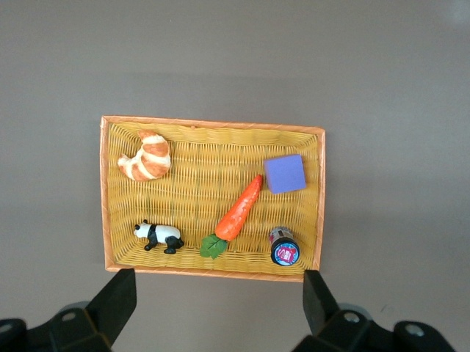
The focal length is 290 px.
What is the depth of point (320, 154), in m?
0.498
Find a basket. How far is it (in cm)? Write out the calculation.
Pixel: (217, 157)
Edges: (101, 192), (323, 205)
Size in pixels = √((323 − 101)² + (205 − 192)²) = 222 px
Actual size ≈ 39.6 cm
Distance from the camera = focal length × actual size / size in pixels = 290 × 39.6 / 222 = 51.7 cm
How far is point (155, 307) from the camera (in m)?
0.599
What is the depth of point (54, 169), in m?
0.567
